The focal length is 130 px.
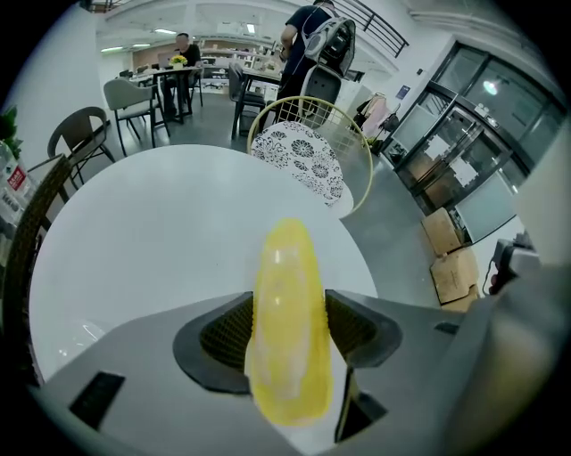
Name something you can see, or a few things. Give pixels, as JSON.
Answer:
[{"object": "round white table", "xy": [153, 241]}, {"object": "yellow corn cob", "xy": [287, 330]}]

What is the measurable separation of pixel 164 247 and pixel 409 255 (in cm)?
224.3

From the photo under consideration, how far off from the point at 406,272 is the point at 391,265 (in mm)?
312

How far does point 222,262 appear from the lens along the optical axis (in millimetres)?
122

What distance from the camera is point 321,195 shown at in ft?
1.671

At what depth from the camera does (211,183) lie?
161 millimetres

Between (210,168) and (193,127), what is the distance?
202.3 cm

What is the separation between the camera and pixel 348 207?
20.77 inches

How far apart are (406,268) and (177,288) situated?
2.005 m

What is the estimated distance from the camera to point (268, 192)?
0.598 feet

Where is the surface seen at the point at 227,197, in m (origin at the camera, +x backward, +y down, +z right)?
(-0.160, -0.037, -0.076)

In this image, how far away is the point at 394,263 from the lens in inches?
50.17

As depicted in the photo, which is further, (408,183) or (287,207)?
(408,183)

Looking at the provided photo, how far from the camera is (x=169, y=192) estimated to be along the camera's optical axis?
13.5cm

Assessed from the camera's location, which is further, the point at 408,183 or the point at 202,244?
the point at 408,183

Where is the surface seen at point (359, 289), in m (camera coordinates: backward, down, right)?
(-0.146, 0.078, 0.089)

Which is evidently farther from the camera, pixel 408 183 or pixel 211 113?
pixel 408 183

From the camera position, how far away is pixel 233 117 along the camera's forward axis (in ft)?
5.686
